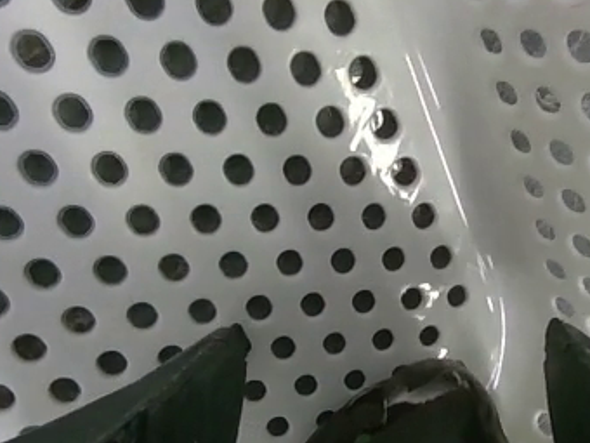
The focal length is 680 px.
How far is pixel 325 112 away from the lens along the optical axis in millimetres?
144

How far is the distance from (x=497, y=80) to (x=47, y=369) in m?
0.107

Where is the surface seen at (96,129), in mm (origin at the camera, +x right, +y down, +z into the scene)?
(-36, -17, 133)

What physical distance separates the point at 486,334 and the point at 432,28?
0.079 m

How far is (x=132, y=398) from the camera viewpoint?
0.348ft

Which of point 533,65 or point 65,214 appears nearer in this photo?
point 533,65

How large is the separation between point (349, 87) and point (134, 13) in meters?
0.043

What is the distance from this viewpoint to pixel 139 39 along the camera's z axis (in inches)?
5.14

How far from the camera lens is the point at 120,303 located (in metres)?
0.145

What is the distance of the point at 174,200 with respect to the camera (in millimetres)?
141

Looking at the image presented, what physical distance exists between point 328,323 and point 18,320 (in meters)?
0.064

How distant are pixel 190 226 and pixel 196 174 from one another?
0.036 feet

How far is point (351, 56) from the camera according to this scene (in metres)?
0.140

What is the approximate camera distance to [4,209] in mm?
134

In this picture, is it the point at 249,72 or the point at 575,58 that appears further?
the point at 249,72

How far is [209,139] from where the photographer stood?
139mm

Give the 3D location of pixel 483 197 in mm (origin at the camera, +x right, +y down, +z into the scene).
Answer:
(43, -6, 150)

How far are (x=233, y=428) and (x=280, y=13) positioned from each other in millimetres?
85

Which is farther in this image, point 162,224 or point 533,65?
point 162,224

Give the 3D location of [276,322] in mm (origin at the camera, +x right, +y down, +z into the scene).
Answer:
(-4, 23, 155)

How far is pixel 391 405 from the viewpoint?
0.142 meters
